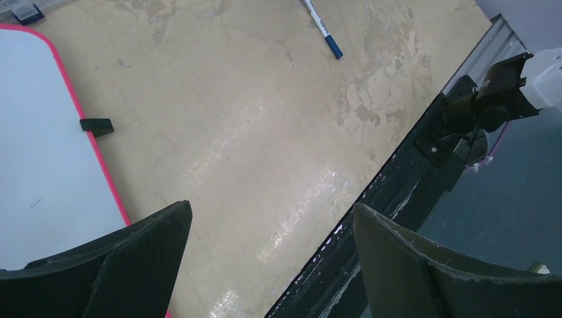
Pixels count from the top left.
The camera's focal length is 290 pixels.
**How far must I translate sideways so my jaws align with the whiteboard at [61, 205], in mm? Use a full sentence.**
Compared with the fingertips, the whiteboard at [61, 205] sits off to the side by 214 millimetres to the left.

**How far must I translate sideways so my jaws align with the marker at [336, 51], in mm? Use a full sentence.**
Compared with the fingertips, the marker at [336, 51] sits off to the side by 93 millimetres to the right.

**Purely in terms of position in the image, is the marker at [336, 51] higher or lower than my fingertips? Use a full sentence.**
In the image, the marker at [336, 51] appears higher than the fingertips.

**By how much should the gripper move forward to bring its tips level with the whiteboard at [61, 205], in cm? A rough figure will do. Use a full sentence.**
Along where the gripper points, the separation between its tips and the whiteboard at [61, 205] is 7 centimetres.

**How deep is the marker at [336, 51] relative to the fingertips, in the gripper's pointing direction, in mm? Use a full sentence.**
The forward distance from the fingertips along the tool axis to the marker at [336, 51] is 364 millimetres.

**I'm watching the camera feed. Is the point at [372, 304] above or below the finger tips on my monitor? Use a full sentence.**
The point at [372, 304] appears below the finger tips in the photo.

